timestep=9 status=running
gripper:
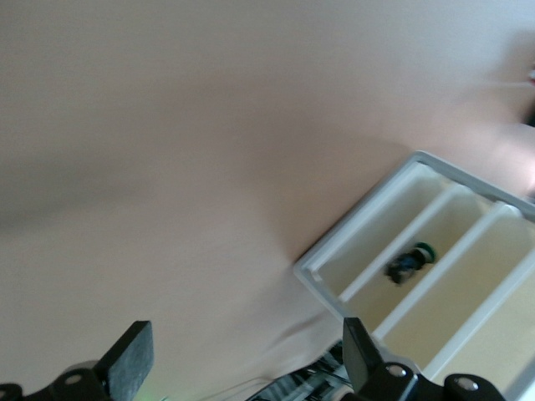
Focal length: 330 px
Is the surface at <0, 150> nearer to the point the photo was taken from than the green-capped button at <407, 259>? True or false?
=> true
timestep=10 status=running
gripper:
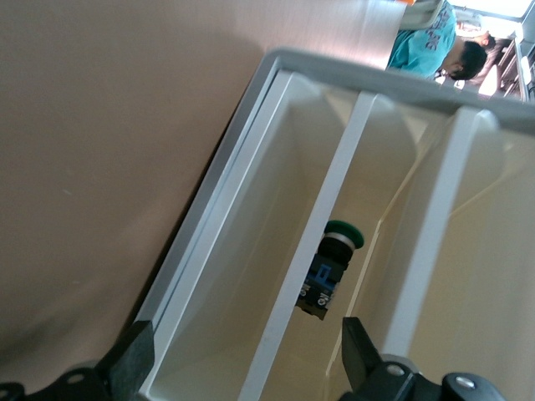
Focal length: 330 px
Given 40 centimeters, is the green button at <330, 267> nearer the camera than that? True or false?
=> true
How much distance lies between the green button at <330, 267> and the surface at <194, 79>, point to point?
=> 17.6 centimeters
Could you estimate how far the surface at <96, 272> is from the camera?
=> 16.9 centimeters
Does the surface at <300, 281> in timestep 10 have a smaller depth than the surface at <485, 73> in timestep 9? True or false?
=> true
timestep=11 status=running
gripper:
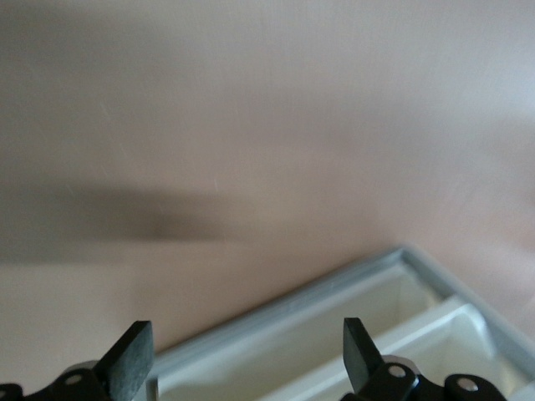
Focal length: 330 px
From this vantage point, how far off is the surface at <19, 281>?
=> 21.0 centimeters
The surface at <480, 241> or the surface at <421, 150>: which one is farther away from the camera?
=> the surface at <480, 241>
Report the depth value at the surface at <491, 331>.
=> 24.5 centimeters
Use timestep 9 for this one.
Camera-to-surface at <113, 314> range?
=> 34.5 centimeters
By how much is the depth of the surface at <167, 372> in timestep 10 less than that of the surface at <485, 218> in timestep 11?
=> 13.5 centimeters
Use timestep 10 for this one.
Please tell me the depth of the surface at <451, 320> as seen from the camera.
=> 25.2 centimeters
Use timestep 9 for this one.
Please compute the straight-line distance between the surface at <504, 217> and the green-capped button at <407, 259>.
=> 14.1 centimeters
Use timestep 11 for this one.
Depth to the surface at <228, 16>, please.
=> 17.2 centimeters
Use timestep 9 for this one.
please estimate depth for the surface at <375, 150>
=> 45.7 centimeters
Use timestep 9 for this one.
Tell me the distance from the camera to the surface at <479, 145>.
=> 67.8 centimeters
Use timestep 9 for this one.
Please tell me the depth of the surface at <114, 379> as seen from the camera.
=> 11.6 centimeters
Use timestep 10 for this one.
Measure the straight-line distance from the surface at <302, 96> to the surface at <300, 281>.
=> 14.6 centimeters
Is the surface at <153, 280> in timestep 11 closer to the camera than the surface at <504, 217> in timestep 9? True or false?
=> true
